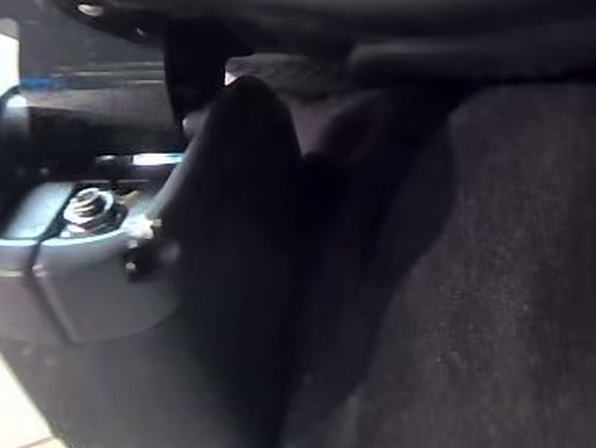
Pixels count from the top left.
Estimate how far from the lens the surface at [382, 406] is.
78 mm
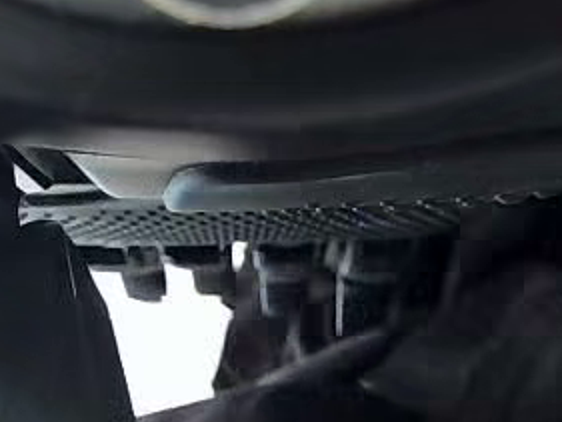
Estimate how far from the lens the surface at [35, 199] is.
81 mm
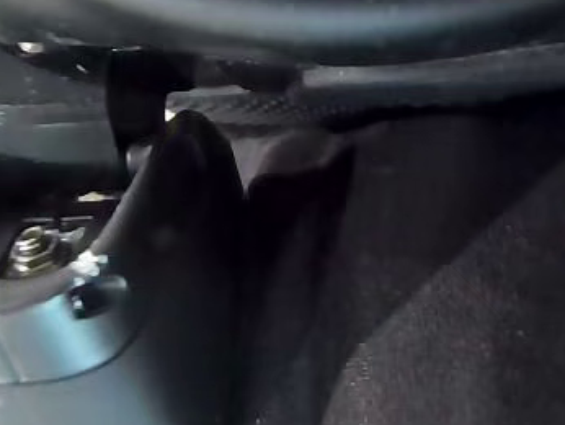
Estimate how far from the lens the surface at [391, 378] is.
72 mm
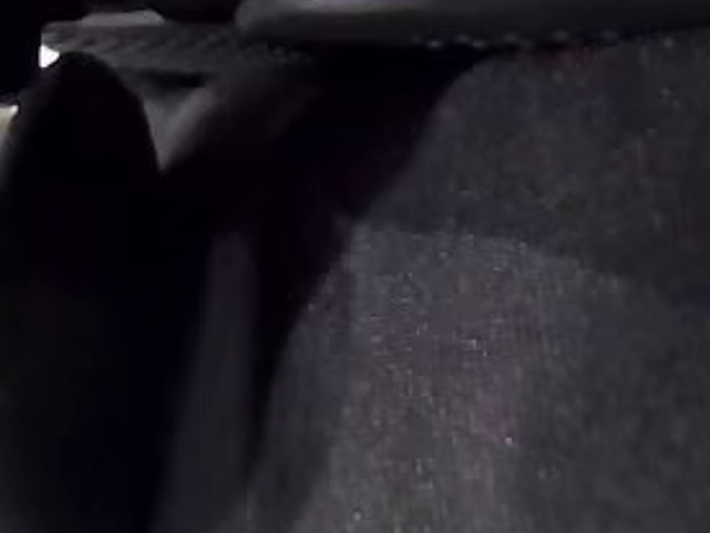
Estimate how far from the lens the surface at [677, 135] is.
72 mm
